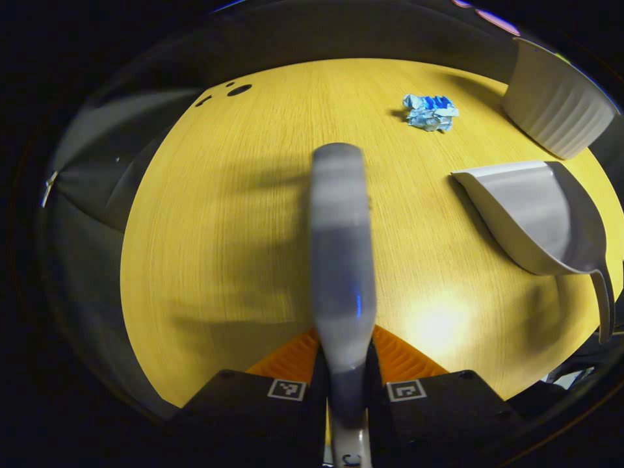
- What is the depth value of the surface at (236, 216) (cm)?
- 19 centimeters
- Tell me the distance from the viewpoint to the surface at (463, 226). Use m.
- 0.15 meters
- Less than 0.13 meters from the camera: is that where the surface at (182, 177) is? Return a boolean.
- false
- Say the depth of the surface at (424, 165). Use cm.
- 17 centimeters
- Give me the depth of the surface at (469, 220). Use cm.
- 15 centimeters
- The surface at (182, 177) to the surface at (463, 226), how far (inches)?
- 13 inches
